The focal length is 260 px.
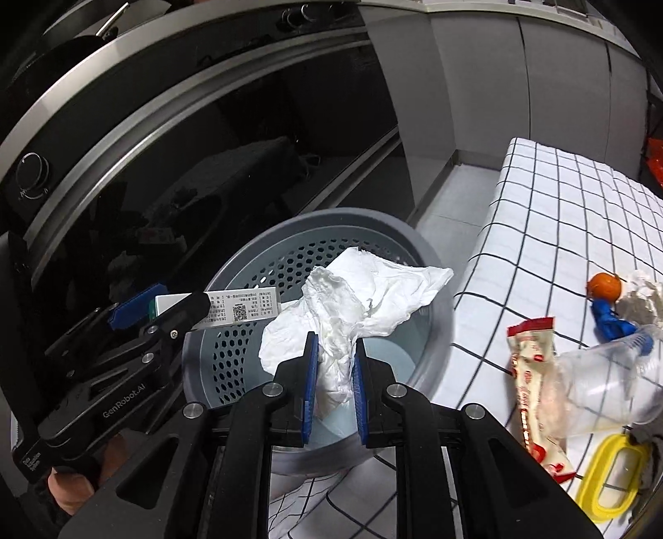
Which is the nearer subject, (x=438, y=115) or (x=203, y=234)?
(x=203, y=234)

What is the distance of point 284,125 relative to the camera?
1.142 feet

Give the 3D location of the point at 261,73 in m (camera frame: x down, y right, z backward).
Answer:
(-0.314, -0.108, -0.275)

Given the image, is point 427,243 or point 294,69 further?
point 294,69

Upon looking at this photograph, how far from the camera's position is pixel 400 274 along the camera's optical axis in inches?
5.67

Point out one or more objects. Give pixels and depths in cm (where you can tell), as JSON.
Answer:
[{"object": "checked tabletop", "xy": [538, 216], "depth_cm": 20.4}, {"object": "crumpled white tissue", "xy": [356, 299], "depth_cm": 13.3}, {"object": "red-and-white wrapper", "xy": [528, 368], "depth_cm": 11.9}, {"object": "paper wad", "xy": [642, 299]}, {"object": "yellow ring", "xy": [613, 476]}, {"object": "blue scrap", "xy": [609, 321]}]

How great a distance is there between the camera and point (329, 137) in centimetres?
42.4

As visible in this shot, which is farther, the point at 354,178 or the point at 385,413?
the point at 354,178

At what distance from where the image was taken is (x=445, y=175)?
0.943m

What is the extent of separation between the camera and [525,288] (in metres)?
0.169

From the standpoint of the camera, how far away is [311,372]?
0.092 m

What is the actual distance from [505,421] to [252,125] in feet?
1.441

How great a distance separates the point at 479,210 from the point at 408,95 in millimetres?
493

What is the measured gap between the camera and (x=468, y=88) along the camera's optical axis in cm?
67.7

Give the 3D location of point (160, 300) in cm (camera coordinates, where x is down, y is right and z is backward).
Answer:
(1.1, -11.1, -13.7)

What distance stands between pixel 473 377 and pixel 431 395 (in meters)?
0.033

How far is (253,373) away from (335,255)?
187mm

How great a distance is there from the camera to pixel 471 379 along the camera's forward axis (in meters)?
0.147
